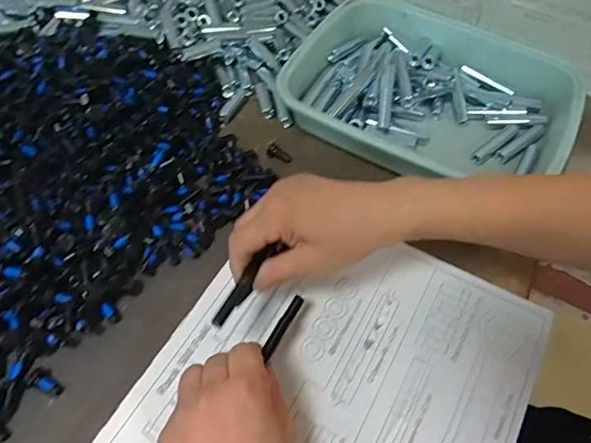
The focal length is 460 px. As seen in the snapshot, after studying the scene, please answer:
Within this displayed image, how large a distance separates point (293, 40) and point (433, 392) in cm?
46.7

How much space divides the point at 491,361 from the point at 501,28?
0.442m

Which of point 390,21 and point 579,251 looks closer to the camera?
point 579,251

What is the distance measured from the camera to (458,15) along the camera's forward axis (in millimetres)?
607

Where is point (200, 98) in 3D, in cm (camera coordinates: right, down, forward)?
(-11.0, -14.5, 56.6)

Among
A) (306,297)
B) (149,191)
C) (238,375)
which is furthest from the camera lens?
(149,191)

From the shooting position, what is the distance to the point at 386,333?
0.390 metres

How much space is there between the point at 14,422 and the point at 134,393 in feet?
0.357

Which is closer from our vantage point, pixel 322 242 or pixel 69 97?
pixel 322 242

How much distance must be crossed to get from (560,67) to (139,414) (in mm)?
577

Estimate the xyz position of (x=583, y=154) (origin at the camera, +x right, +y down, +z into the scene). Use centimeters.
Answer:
(57.3, -13.2, 87.1)

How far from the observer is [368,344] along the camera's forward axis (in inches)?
15.18

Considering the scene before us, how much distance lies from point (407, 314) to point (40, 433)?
31.4 centimetres

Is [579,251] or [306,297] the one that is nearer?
[579,251]

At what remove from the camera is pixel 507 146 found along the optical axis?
530 millimetres

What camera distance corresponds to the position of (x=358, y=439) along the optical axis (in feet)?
1.136

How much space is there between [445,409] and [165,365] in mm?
225

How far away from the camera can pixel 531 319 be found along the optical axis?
38.2 centimetres

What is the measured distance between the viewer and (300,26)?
0.626 m

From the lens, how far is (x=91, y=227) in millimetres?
461

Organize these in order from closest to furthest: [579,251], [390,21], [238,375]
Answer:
1. [238,375]
2. [579,251]
3. [390,21]

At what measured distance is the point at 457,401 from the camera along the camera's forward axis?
1.172ft

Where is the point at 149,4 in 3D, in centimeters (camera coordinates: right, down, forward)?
(-18.0, -27.3, 60.9)
